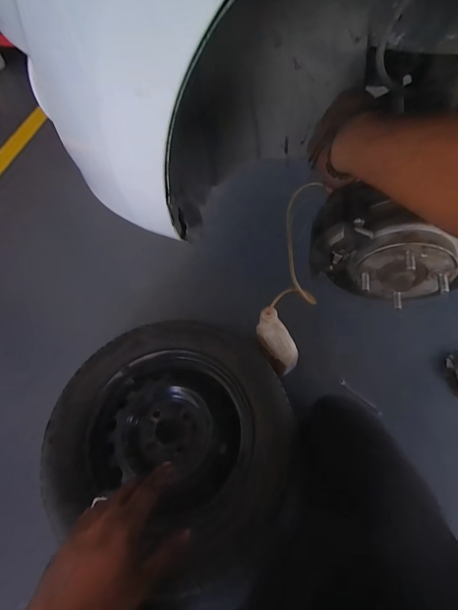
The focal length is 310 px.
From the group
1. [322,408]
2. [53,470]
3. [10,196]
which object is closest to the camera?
[53,470]

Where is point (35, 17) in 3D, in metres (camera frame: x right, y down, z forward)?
(-0.209, -0.311, 0.333)

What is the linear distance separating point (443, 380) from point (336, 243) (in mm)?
713

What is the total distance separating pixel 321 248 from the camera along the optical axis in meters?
0.442

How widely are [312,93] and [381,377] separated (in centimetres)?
75.9

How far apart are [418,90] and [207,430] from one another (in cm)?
78.4

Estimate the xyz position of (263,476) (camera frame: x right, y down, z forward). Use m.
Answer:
(0.073, 0.369, 0.661)

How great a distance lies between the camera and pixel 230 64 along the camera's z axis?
0.479 metres

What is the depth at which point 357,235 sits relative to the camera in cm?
41.5

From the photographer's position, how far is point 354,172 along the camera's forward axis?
32.4 centimetres

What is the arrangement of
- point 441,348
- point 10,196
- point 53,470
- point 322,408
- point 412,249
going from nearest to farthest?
point 412,249 → point 53,470 → point 322,408 → point 441,348 → point 10,196

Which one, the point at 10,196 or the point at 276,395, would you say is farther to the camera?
the point at 10,196

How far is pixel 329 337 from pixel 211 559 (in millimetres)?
638

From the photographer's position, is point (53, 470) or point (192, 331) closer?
point (53, 470)

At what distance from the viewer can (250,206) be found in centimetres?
89.2

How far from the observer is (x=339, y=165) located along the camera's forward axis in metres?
0.342

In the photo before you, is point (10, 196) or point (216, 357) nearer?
point (216, 357)

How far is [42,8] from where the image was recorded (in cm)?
33.3

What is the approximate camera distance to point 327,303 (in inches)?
38.13

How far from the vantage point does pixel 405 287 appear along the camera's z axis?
0.448m

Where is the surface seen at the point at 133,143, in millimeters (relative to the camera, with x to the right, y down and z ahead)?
(-153, -258, 493)

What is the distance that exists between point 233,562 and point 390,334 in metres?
0.716

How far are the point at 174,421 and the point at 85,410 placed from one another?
220 millimetres
